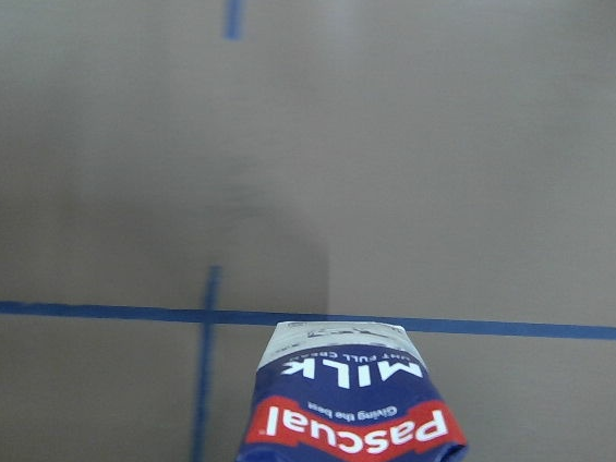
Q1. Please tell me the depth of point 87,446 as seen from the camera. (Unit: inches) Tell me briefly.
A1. Along the camera's viewing axis, point 87,446 is 14.5 inches out.

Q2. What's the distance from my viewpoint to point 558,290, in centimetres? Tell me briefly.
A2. The camera sees point 558,290 at a depth of 37.0 centimetres.

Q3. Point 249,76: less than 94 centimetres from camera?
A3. yes

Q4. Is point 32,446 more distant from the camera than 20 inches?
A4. no

